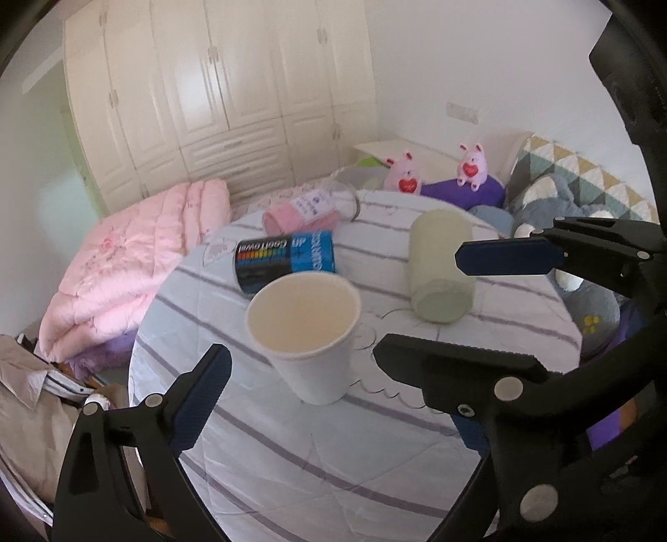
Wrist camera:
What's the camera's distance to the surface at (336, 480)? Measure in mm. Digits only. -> 144
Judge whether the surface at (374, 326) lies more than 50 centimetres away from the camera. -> no
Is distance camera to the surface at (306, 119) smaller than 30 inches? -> no
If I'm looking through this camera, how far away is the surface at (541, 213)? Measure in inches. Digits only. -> 22.1
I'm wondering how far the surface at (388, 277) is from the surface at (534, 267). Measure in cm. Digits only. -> 20.4
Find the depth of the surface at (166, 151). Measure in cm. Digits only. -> 143.1
